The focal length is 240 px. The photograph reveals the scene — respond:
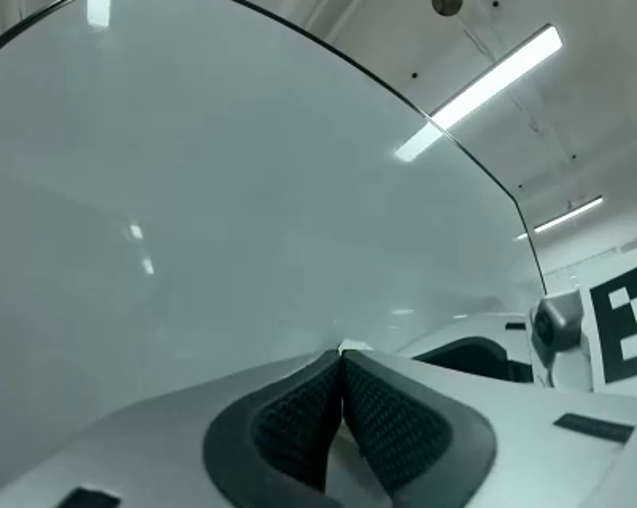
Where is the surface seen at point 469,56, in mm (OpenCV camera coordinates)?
(1373, -1820, 1546)

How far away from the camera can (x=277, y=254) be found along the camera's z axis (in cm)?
17.9

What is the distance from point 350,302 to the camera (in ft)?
0.647

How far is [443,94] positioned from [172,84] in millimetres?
2720

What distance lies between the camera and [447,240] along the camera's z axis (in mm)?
317

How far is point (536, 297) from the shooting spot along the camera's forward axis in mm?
501

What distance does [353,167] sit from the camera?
0.850 ft

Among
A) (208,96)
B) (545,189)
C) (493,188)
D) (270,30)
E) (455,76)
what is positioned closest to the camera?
(208,96)

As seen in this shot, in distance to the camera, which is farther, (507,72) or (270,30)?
(507,72)

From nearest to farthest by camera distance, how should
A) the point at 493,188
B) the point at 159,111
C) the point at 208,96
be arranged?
the point at 159,111
the point at 208,96
the point at 493,188

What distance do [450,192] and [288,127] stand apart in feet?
1.006

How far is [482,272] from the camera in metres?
0.351

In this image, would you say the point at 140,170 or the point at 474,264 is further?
the point at 474,264

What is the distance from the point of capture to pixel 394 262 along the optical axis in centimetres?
24.1

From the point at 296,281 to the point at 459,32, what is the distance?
2562mm

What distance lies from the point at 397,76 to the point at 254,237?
2.517 metres

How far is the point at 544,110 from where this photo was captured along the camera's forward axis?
1857 mm

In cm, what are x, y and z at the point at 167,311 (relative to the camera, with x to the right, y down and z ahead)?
(-9.0, 3.5, 13.0)

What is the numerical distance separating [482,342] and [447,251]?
7.47 inches

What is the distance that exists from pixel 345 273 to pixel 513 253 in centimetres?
54.5

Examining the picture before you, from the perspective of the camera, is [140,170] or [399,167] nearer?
[140,170]

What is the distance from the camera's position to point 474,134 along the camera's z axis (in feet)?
7.861

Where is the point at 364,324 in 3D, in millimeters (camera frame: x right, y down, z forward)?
(39, 60, 197)
